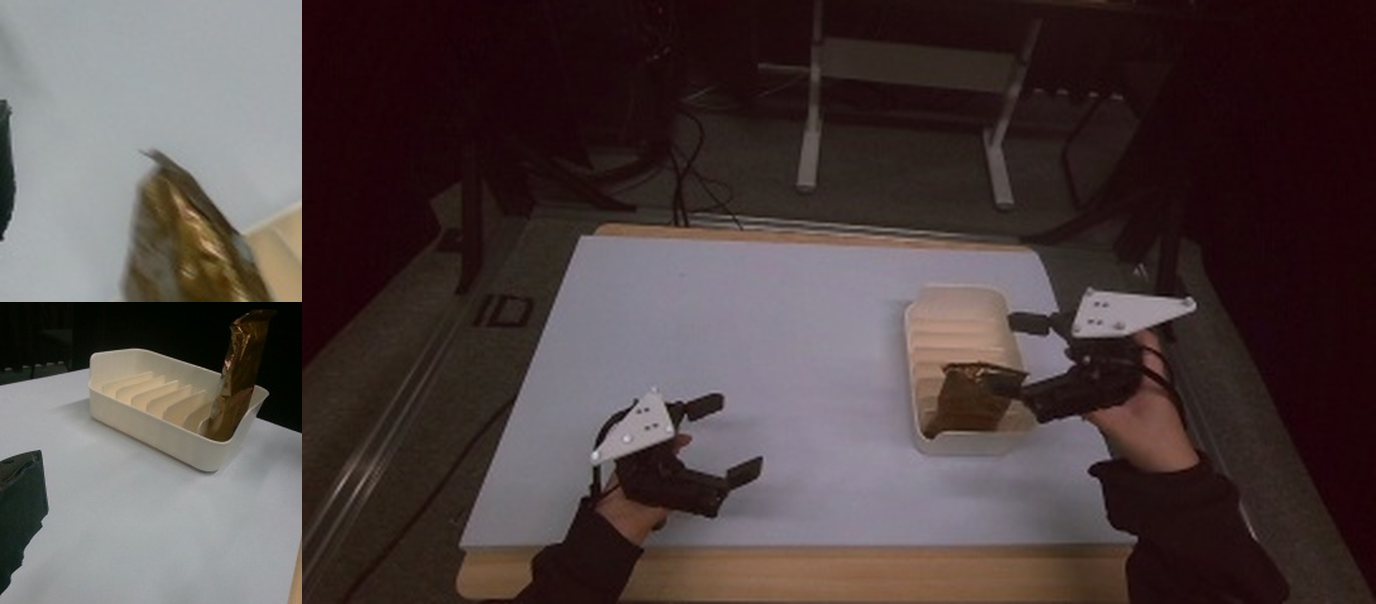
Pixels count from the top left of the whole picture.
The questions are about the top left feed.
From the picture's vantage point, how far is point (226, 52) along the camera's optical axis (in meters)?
0.461

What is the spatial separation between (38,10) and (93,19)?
0.057m

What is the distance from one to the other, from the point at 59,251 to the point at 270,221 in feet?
0.450

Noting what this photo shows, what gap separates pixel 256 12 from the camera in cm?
50.2

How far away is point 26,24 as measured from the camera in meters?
0.475

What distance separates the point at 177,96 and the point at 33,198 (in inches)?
5.82

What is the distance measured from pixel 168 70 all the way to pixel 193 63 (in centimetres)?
2.5

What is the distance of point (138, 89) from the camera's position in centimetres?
42.8

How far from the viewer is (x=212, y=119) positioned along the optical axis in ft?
1.345

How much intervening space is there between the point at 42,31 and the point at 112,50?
0.071 m

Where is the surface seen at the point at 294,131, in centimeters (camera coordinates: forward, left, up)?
(40.6, -11.5, 1.6)

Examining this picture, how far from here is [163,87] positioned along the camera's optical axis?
432 mm

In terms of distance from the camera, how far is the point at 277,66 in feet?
1.489

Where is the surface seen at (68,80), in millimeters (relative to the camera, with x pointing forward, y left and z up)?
(432, 71, 62)

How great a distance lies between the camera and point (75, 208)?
1.167 ft

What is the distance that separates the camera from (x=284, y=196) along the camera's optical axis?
0.367 metres

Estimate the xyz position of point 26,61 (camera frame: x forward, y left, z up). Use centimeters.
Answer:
(44.4, 11.0, 8.0)

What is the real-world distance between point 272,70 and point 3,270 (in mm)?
280
